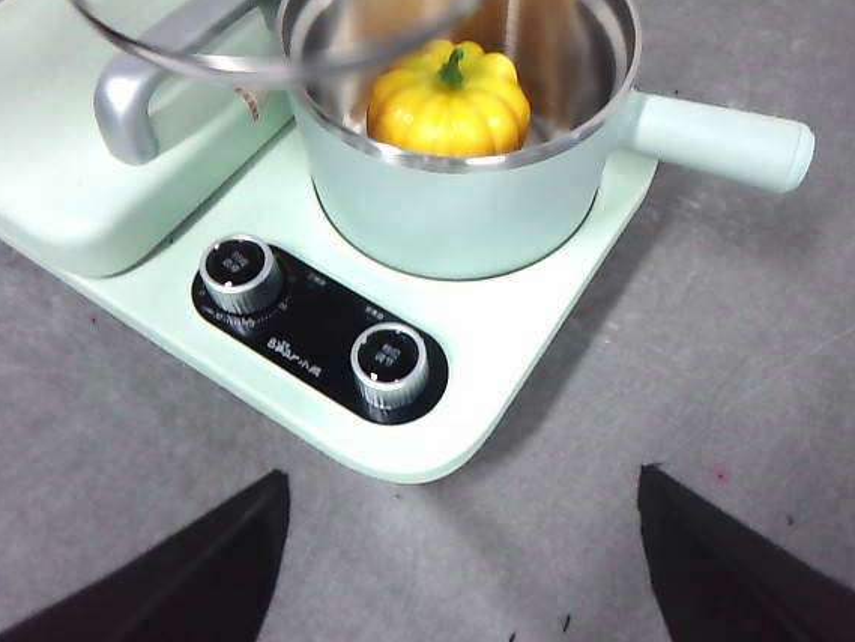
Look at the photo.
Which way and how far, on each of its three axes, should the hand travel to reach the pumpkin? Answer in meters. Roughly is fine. 0.01 m left, then 0.05 m up, then 0.23 m forward
